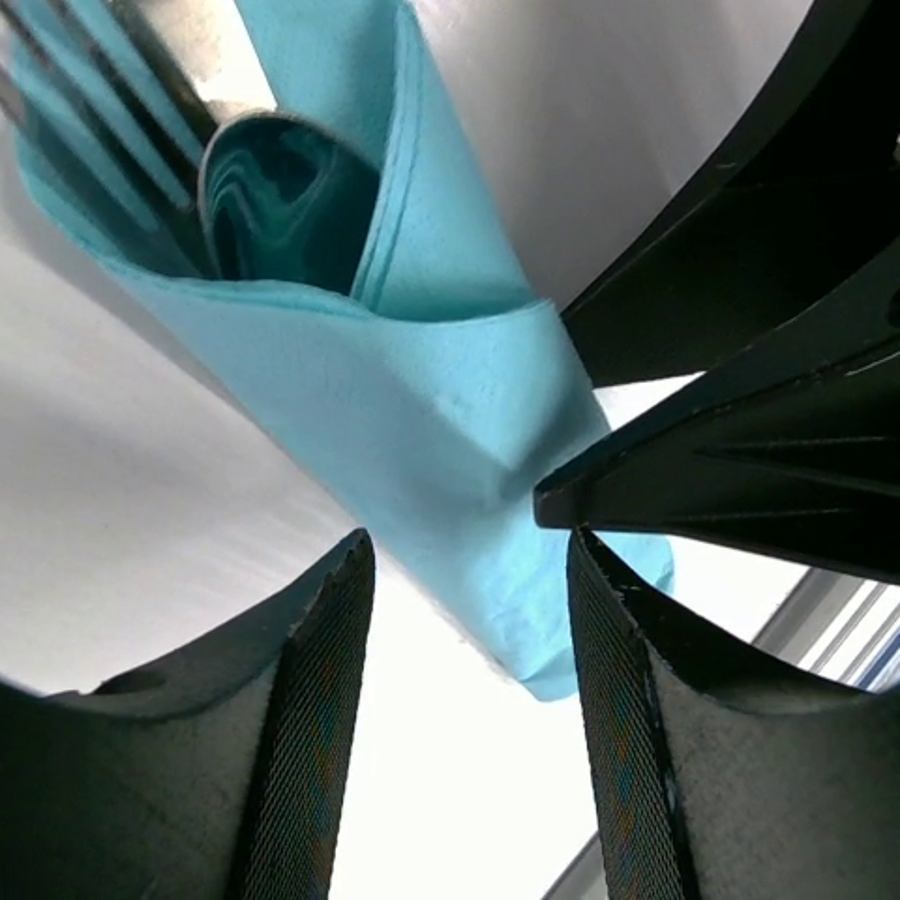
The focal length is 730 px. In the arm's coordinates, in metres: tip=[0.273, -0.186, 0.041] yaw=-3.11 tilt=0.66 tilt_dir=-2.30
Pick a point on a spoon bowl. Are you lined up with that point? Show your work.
Spoon bowl: at (291, 188)
Going straight down, the gripper lands at: (440, 524)
Error right in the image ≈ -0.021 m
Error up in the image ≈ 0.069 m
Image right, in the arm's axes = (cos(yaw), sin(yaw)) = (cos(-3.11), sin(-3.11)) = (-1.000, -0.032)
Image up, in the arm's axes = (-sin(yaw), cos(yaw)) = (0.032, -1.000)
Move = error right × image right + error up × image up = -0.021 × (-1.000, -0.032) + 0.069 × (0.032, -1.000) = (0.023, -0.068) m
New position = tip + move = (0.273, -0.186) + (0.023, -0.068) = (0.296, -0.254) m
Distance to move = √(0.023² + (-0.068)²) = 0.072 m
Lined up (within 0.02 m)? 0.072 ≥ 0.02, so no
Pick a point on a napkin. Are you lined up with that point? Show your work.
Napkin: at (432, 411)
Going straight down, the gripper lands at: (440, 524)
Error right in the image ≈ -0.005 m
Error up in the image ≈ 0.030 m
Image right, in the arm's axes = (cos(yaw), sin(yaw)) = (cos(-3.11), sin(-3.11)) = (-1.000, -0.032)
Image up, in the arm's axes = (-sin(yaw), cos(yaw)) = (0.032, -1.000)
Move = error right × image right + error up × image up = -0.005 × (-1.000, -0.032) + 0.030 × (0.032, -1.000) = (0.006, -0.030) m
New position = tip + move = (0.273, -0.186) + (0.006, -0.030) = (0.279, -0.216) m
Distance to move = √(0.006² + (-0.030)²) = 0.031 m
Lined up (within 0.02 m)? 0.031 ≥ 0.02, so no
